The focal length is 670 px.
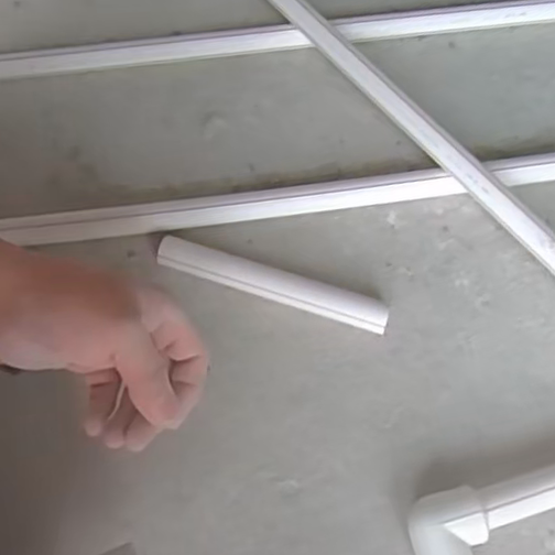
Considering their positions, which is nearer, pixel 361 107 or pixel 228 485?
pixel 228 485

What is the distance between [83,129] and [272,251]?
0.229 m

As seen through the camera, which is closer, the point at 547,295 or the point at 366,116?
the point at 547,295

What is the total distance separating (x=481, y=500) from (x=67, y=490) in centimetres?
29.3

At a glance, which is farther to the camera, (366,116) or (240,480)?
(366,116)

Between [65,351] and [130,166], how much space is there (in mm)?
281

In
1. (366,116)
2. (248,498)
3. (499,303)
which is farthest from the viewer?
(366,116)

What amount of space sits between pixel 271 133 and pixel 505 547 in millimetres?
391

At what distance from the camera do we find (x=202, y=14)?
68.8 cm

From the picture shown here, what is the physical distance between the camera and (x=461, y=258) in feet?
1.917

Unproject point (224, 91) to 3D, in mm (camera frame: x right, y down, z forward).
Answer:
(-54, -189, 659)

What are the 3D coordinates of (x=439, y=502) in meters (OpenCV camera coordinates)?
(0.112, 0.151, 0.489)

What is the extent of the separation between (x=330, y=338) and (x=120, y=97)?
0.325m

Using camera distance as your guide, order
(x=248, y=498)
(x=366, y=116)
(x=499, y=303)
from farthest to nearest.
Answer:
(x=366, y=116) → (x=499, y=303) → (x=248, y=498)

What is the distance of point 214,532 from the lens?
511 mm

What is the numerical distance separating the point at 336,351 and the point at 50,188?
300mm

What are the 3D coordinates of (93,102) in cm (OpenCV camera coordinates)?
(-18.6, -17.7, 65.8)

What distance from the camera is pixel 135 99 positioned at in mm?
663

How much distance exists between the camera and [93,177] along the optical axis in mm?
617

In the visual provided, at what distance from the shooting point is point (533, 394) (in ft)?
1.778

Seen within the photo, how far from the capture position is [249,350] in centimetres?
55.8

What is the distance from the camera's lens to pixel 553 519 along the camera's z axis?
0.508m

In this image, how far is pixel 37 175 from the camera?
0.621 metres
